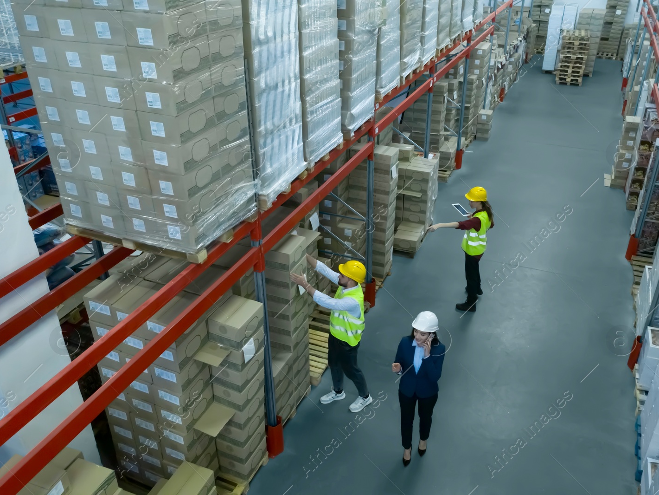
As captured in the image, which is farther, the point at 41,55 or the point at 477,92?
the point at 477,92

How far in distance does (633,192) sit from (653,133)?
4.06ft

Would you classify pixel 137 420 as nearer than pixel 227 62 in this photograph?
No

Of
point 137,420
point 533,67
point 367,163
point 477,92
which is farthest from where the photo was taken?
point 533,67

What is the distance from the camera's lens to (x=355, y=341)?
5616mm

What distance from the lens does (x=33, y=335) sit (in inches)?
168

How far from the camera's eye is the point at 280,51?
437 cm

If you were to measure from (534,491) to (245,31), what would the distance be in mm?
4725

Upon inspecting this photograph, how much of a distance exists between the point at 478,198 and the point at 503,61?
9629 mm

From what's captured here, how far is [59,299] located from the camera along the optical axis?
13.5 ft

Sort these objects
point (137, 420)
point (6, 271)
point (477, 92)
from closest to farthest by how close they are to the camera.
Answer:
point (6, 271) → point (137, 420) → point (477, 92)

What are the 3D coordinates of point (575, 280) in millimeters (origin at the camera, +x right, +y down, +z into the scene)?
(3684, 490, 8239)

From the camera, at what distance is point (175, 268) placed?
4709mm

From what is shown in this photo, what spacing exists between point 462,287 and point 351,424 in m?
3.11

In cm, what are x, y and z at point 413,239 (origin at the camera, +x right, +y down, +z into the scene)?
(133, -12, 874)

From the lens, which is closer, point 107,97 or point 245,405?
point 107,97

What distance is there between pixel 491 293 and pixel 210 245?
5.01m

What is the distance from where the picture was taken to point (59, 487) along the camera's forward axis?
3.65 m

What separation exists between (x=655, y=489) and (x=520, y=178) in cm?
773

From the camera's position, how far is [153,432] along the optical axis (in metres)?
4.84

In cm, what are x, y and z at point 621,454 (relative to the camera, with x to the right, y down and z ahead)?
(294, 208, 552)

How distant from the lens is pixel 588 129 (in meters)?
14.2

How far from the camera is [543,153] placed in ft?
41.8
